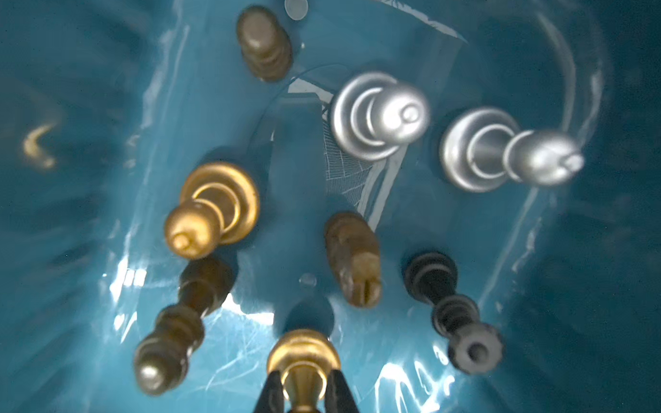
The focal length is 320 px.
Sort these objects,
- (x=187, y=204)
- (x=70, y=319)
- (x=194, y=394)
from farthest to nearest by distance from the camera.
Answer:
1. (x=194, y=394)
2. (x=70, y=319)
3. (x=187, y=204)

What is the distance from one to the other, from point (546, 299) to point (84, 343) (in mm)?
161

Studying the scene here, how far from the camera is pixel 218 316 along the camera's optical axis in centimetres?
11.5

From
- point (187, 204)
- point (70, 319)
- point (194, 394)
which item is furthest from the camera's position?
point (194, 394)

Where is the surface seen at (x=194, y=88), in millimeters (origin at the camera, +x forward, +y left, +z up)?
(98, 43, 34)

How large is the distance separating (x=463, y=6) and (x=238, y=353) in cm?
13.3

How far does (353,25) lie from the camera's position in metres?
0.099

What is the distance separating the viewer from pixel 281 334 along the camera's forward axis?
11.9 cm

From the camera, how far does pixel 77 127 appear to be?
0.075 metres

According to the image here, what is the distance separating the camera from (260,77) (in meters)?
0.097

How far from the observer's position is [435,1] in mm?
100

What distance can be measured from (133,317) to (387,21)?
126 mm

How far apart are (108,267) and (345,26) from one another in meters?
0.108

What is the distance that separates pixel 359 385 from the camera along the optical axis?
5.03 inches

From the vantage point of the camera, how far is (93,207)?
9.1cm

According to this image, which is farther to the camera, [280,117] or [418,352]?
[418,352]

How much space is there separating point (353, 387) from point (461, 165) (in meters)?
0.088

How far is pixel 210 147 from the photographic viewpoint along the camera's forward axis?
0.335 feet

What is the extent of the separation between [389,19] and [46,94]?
0.091 m

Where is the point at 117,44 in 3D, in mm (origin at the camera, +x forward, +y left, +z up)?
(78, 54, 38)

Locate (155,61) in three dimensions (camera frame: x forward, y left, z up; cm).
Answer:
(9.3, 5.3, 4.0)

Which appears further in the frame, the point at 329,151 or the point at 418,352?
the point at 418,352
